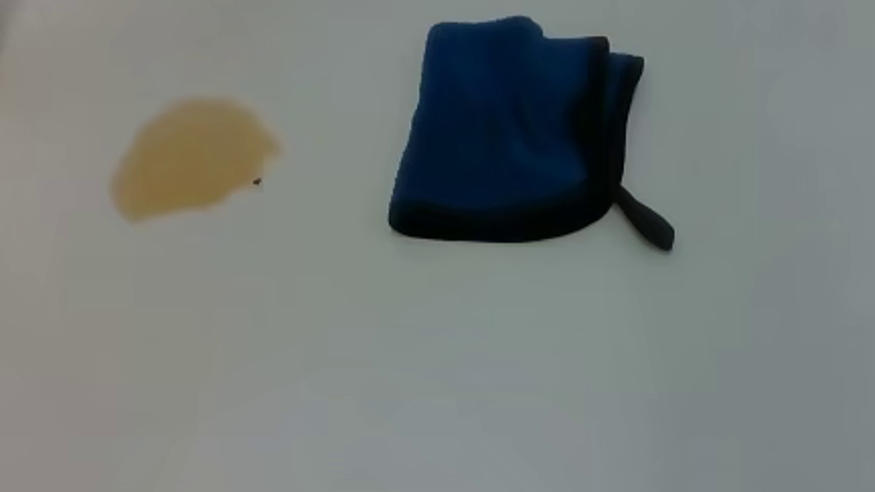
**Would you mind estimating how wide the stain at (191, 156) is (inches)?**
3.1 inches.

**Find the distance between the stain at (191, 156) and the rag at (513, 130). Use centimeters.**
15.8 centimeters.

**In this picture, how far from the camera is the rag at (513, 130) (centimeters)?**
58.8 centimeters.

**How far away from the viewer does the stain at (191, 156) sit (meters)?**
0.601 meters.

